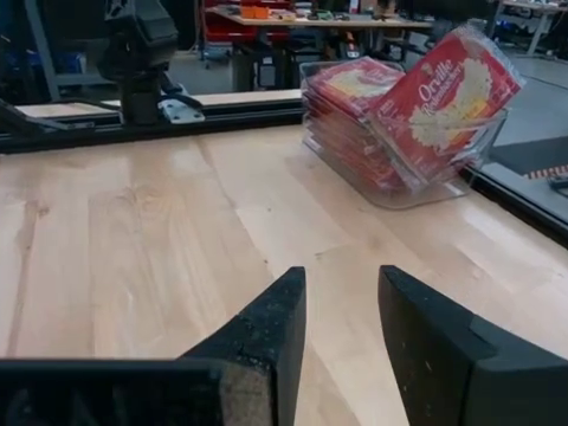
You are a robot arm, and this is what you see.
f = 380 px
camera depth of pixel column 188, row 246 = 359 millimetres
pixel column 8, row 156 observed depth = 488 millimetres
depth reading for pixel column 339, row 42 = 3150 millimetres
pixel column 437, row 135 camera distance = 390 millimetres
